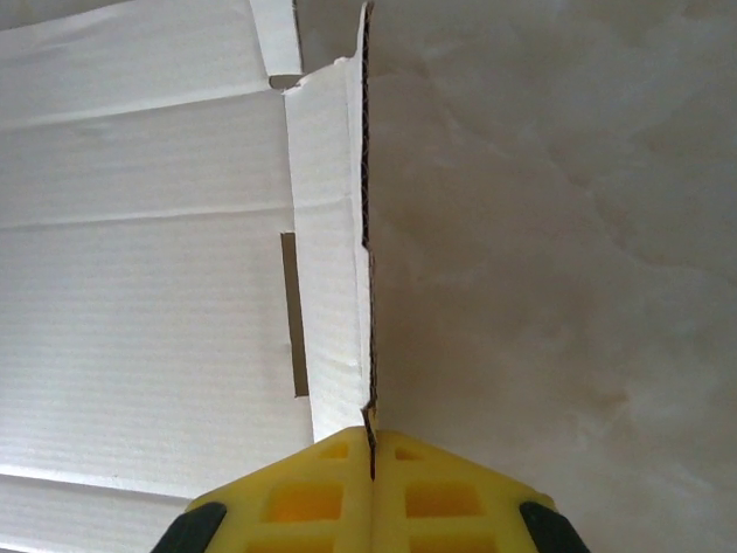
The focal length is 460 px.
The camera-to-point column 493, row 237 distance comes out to 15.7 cm.
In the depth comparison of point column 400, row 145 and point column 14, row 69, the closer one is point column 400, row 145.
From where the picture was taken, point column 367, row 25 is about 16.9 cm away.
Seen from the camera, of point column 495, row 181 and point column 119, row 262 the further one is point column 119, row 262.
